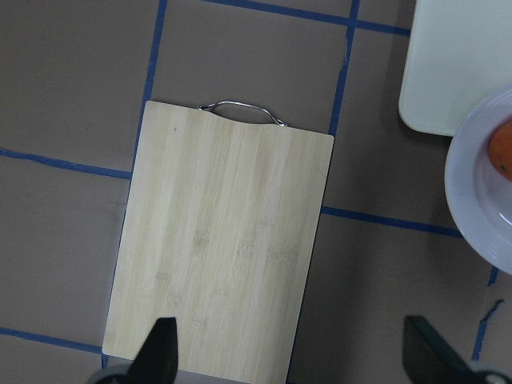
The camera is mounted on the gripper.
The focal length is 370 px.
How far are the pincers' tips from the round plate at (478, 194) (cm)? approximately 38.2cm
